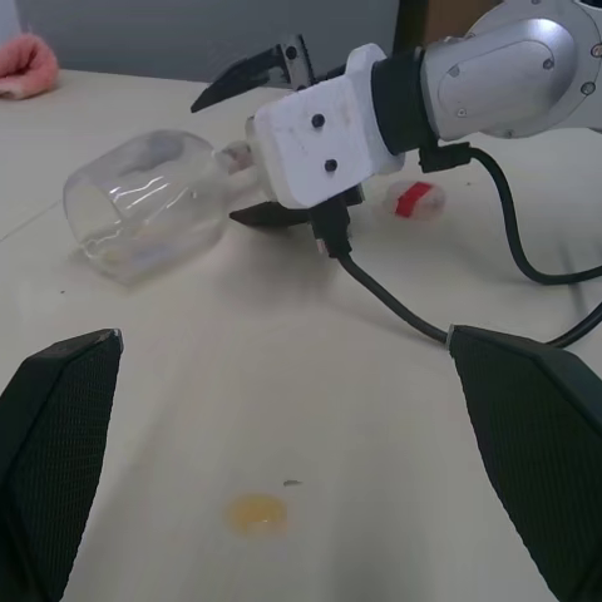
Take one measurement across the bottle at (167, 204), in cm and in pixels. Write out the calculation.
Physical size: about 7.2 cm
Endpoints: (136, 138), (191, 254)
Size in the image = sqrt((191 - 136)^2 + (254 - 138)^2) = 128 px
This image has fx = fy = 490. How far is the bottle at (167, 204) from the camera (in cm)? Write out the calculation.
Distance = focal length * physical size / size in the image = 490 * 7.2 / 128 = 27.6 cm
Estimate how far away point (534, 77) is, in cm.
20.5
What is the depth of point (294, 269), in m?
0.28
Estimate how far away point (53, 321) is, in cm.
24.7
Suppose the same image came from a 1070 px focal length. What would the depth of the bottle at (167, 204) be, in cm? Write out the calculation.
Distance = focal length * physical size / size in the image = 1070 * 7.2 / 128 = 60.2 cm
